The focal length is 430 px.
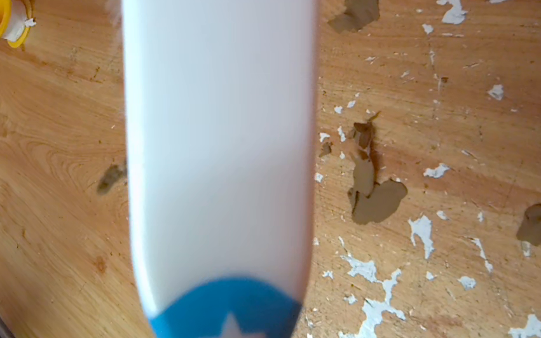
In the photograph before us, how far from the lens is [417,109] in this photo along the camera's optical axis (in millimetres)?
230

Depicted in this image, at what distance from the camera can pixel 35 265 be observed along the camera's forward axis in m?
0.411

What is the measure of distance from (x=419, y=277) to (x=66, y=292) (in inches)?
12.04

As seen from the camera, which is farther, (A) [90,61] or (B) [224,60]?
(A) [90,61]

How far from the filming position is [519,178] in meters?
0.205

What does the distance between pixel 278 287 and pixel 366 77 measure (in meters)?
0.195

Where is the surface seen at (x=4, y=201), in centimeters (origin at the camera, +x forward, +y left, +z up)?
(45.5, 29.7, -3.3)

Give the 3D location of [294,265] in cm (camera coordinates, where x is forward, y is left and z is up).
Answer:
(6.9, -0.3, -1.4)

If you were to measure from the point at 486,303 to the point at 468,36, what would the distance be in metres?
0.119

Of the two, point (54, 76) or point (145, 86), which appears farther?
point (54, 76)

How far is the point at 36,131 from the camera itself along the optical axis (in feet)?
1.418

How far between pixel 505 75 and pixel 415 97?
0.041m

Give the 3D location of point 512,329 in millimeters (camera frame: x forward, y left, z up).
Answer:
(204, -105, -65)

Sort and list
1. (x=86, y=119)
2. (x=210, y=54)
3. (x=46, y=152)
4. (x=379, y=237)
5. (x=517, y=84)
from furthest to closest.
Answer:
1. (x=46, y=152)
2. (x=86, y=119)
3. (x=379, y=237)
4. (x=517, y=84)
5. (x=210, y=54)

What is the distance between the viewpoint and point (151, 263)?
66mm

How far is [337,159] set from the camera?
0.251 meters

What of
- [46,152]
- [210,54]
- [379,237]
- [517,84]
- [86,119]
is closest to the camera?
[210,54]

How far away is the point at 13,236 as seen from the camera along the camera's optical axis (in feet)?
1.437

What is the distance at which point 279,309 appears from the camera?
7.0 cm

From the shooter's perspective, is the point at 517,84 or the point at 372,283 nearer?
the point at 517,84

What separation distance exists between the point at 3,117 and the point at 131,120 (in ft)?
1.681

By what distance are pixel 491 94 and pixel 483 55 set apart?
0.062 ft

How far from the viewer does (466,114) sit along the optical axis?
21.7 centimetres
